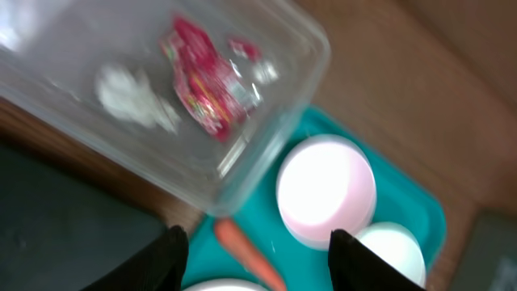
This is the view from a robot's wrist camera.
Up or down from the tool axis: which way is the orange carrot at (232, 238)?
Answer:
down
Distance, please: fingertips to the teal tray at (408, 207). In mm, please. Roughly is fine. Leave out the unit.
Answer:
355
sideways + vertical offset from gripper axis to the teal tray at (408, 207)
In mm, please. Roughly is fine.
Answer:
right 214; down 171
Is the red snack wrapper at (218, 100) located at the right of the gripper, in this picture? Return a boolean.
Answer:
False
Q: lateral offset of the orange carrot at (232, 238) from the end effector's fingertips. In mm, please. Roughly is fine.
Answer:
left 30
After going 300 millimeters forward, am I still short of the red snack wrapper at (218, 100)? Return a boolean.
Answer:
False
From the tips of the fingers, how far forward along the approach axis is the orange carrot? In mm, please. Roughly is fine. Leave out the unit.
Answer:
145
